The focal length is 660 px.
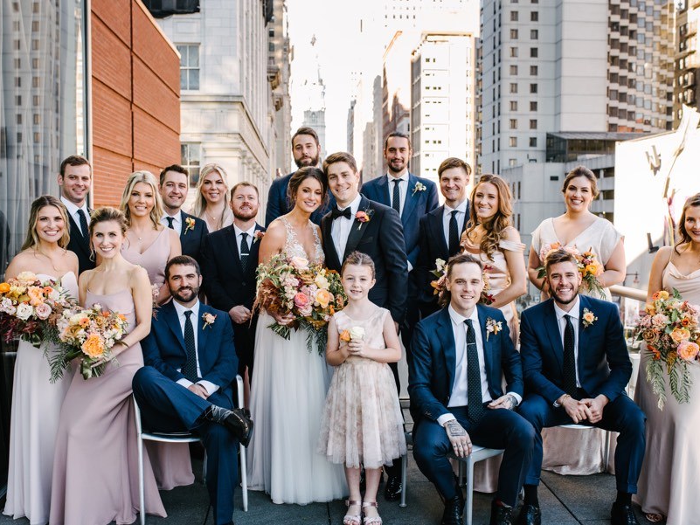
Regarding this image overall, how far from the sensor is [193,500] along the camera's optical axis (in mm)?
5101

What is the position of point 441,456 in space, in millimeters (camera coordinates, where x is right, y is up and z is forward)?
(633, -1339, 4526)

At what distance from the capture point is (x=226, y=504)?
4500 millimetres

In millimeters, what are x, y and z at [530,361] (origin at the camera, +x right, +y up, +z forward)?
(1392, -764, 5066)

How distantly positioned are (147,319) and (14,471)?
4.83ft

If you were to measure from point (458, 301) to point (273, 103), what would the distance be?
225 feet

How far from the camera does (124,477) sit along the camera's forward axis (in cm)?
480

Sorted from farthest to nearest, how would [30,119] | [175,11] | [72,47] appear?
1. [175,11]
2. [72,47]
3. [30,119]

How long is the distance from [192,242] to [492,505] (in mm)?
3615

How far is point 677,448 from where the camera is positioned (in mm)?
4593

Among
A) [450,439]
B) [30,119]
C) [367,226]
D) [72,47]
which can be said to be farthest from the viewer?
[72,47]

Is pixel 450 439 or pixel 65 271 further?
pixel 65 271

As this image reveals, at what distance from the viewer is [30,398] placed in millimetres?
4884

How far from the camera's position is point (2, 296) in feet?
15.2

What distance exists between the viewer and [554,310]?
5.10 metres

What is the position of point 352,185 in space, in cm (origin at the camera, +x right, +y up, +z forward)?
(2, 61, 519)

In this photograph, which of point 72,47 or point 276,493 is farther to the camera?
point 72,47

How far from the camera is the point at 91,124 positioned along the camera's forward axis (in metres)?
9.16

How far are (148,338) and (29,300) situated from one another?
0.90 metres

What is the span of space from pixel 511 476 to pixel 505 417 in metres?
0.40

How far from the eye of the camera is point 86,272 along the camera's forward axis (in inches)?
203

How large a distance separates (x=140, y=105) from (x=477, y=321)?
10.7 meters

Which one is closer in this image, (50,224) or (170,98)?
(50,224)
